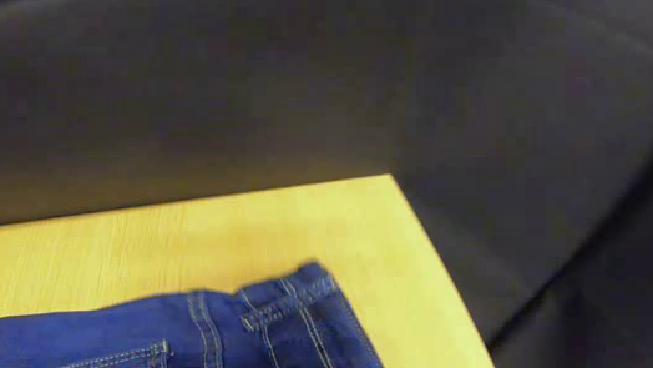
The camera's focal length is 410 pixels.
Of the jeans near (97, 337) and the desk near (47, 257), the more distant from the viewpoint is the desk.
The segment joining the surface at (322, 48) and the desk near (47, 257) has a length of 303 millimetres.
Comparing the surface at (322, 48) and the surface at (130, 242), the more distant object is the surface at (130, 242).
